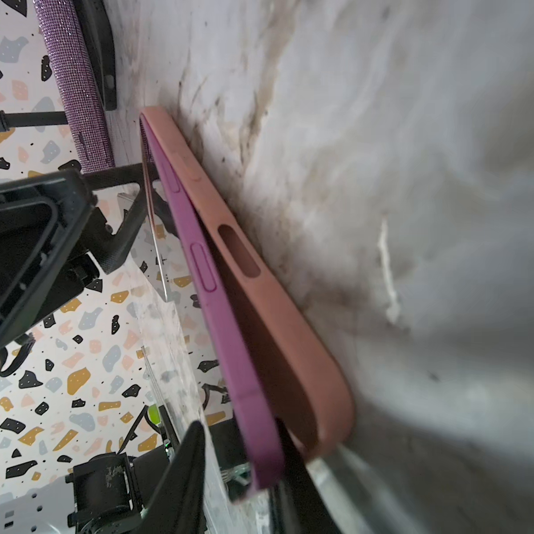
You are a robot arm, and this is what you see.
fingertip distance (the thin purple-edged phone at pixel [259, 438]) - 3.4 cm
